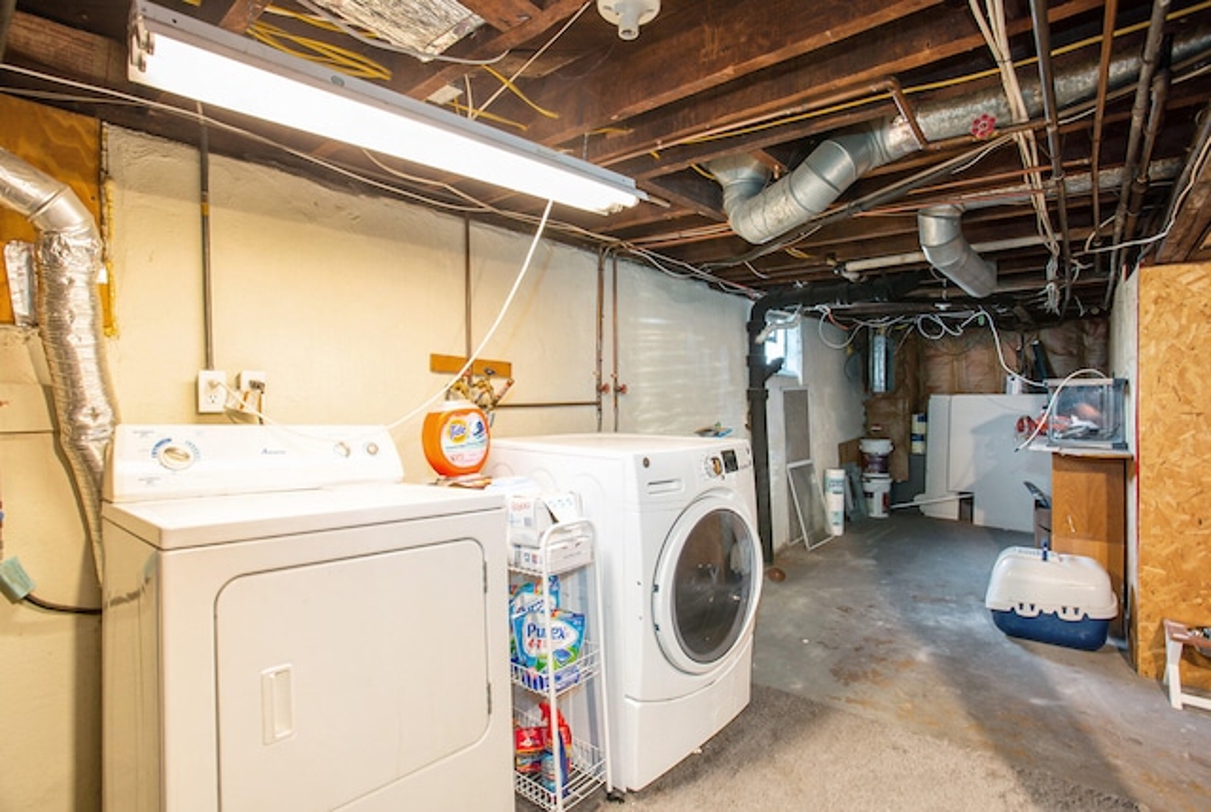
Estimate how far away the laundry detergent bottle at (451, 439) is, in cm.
212.1
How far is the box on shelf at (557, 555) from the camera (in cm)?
185.5
